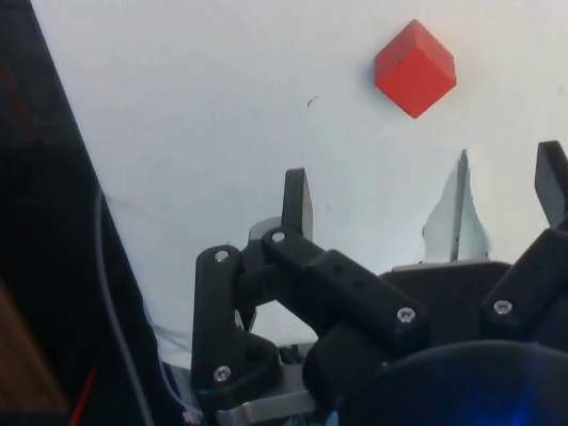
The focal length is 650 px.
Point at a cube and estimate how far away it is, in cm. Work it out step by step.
Pixel: (414, 66)
Opposite edges: (388, 97), (441, 44)
Span in pixels = √((441 - 388)² + (97 - 44)²) = 75 px
Real span ≈ 6.4 cm
Distance = focal length × real span / span in pixels = 650 × 6.4 / 75 = 55.5 cm
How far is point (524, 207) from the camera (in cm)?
68.0
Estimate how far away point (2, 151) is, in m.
1.642
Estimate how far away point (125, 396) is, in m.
1.091
